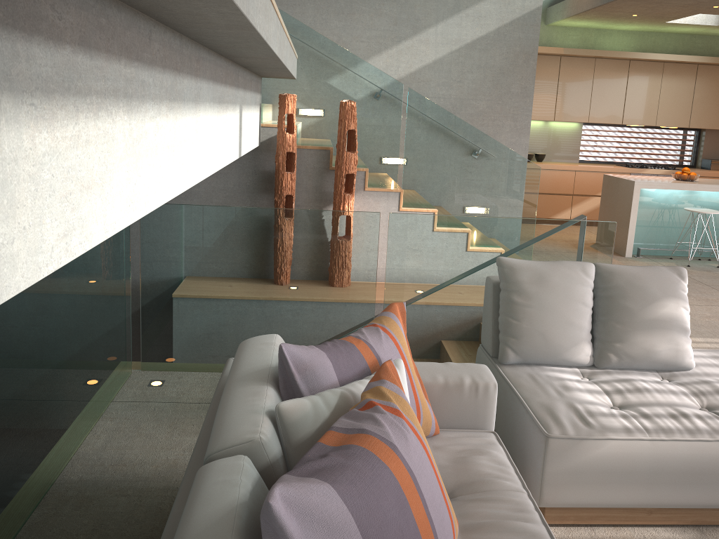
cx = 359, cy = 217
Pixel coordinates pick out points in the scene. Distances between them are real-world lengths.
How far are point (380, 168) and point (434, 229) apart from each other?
2131mm

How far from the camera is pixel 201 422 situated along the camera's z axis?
303cm

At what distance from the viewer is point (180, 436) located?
2.90 m

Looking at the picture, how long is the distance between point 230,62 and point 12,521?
2.35 metres

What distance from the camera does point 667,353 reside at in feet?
9.57

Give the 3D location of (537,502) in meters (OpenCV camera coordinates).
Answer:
(0.67, 1.07, 2.33)

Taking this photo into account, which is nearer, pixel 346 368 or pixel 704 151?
pixel 346 368

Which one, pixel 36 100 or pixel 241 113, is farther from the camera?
pixel 241 113

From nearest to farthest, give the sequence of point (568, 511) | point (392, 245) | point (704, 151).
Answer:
point (568, 511)
point (392, 245)
point (704, 151)

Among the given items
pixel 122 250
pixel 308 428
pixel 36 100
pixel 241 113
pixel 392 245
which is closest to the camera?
pixel 36 100

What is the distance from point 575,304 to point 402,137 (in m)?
4.21

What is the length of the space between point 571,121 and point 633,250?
8.52 ft

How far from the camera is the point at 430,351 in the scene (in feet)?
12.0

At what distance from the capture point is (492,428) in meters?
2.32

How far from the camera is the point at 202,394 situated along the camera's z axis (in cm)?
332

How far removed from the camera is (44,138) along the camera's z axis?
114 cm

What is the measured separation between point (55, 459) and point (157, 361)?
108 centimetres

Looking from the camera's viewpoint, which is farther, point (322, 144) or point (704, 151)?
point (704, 151)

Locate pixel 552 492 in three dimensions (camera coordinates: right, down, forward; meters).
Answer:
(0.72, 1.02, 2.31)

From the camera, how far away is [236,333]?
357 centimetres

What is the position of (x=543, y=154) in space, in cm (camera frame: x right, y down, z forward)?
(285, -98, 962)

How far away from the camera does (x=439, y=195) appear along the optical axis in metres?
5.67

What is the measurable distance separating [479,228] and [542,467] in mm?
1524
